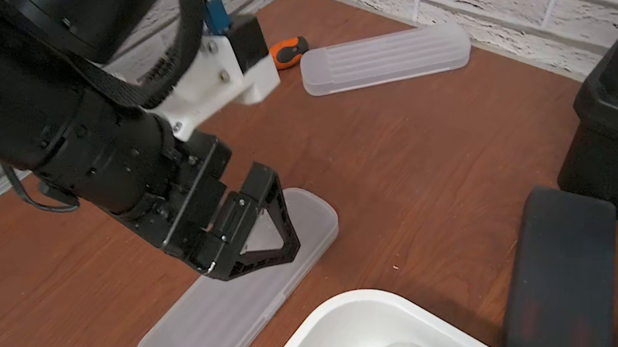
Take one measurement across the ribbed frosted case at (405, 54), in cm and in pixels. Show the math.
Actual size: about 22.5 cm
Opposite edges: (302, 75), (471, 41)
Apparent size = sqrt((471 - 302)^2 + (75 - 41)^2) = 172 px
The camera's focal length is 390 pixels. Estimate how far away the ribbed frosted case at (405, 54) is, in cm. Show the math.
Depth = focal length * actual size / apparent size = 390 * 22.5 / 172 = 51.0 cm
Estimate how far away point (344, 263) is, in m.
0.372
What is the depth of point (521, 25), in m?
0.507
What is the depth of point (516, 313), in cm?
30.3
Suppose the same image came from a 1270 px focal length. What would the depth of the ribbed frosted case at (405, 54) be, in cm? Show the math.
Depth = focal length * actual size / apparent size = 1270 * 22.5 / 172 = 166.1 cm
